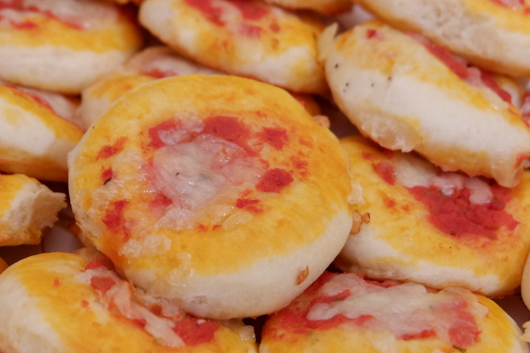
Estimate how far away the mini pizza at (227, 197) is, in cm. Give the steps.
Edge pixels: (69, 192), (349, 192)
Real size ≈ 7.6 cm
Size in the image = 349 - 69 = 280 px
Focal length ≈ 1310 px
Distance = focal length · real size / size in the image = 1310 · 7.6 / 280 = 35.6 cm
